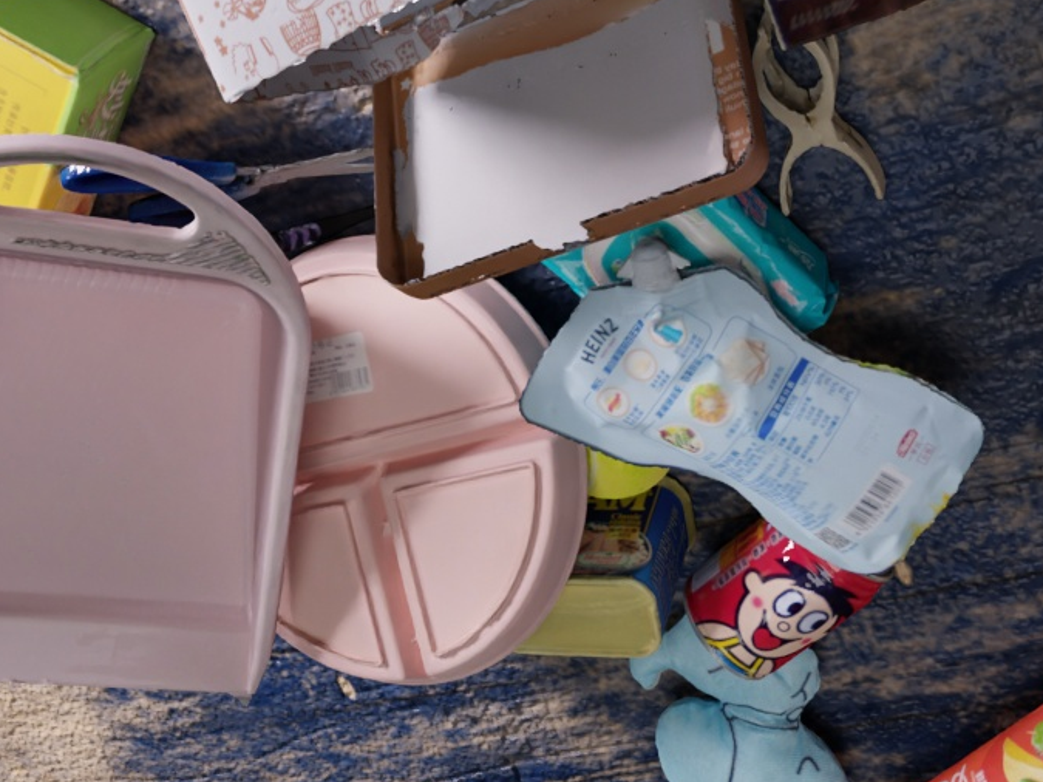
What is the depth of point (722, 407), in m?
0.623
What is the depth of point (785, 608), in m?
0.693
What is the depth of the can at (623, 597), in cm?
73.9
